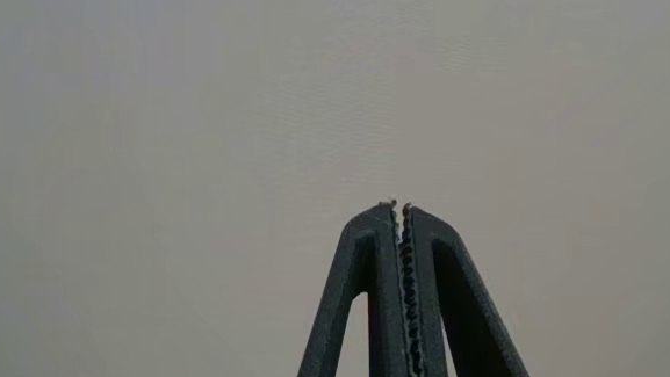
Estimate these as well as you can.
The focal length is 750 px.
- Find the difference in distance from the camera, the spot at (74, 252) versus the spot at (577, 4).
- 79mm
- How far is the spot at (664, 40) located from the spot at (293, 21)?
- 227mm
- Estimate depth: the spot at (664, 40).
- 472mm
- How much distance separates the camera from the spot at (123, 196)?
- 518mm
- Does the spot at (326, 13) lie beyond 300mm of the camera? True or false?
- true
